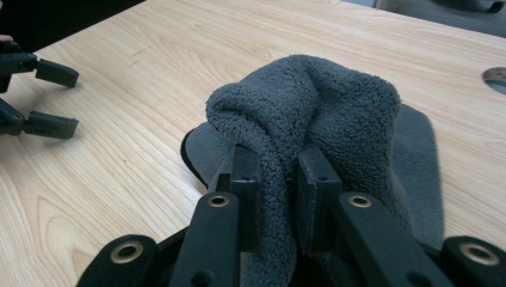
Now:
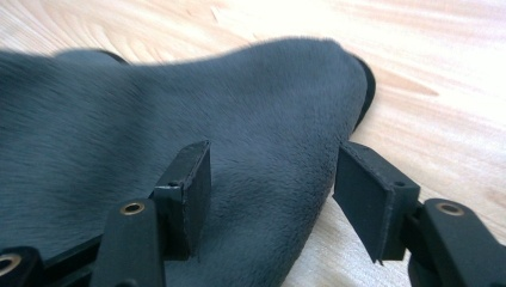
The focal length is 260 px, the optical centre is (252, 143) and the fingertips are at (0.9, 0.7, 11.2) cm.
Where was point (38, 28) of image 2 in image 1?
[156, 51]
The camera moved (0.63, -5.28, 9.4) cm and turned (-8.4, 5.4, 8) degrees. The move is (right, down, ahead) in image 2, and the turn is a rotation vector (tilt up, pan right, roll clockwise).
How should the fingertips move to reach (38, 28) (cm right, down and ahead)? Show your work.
Match in image 1: (156, 51)
Lens distortion: small
Without the rotation = (156, 51) rotated by (8.4, -5.4, -8) degrees = (104, 18)
Shift in x = 104 - 38 = 66 px
Pixels from centre = 104 - 252 = -148 px
Depth = (focal length * move right - pixels from centre * move ahead) / shift = (260 * 0.63 - (-148) * 9.4) / 66 = (163.8 - (-1391.2)) / 66 = 1555 / 66 = 23.6 cm
Right of the camera ≈ -19.6 cm
Down from the camera ≈ -10.5 cm
Offset = (right, down, depth) - fingertips = (-19.6, -10.5, 23.6) - (0.9, 0.7, 11.2) = (-20.5, -11.2, 12.4) cm
Would the fingertips close on that exact spot? no
